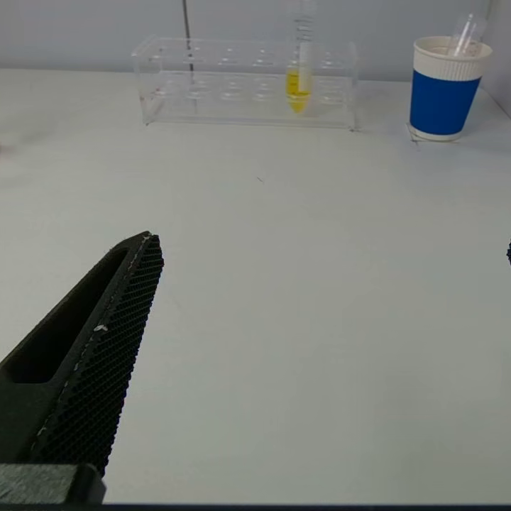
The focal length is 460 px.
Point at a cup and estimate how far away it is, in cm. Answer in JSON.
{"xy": [446, 73], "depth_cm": 44.9}
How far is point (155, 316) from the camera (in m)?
0.290
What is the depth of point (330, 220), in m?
0.378
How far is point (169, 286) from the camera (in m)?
0.312
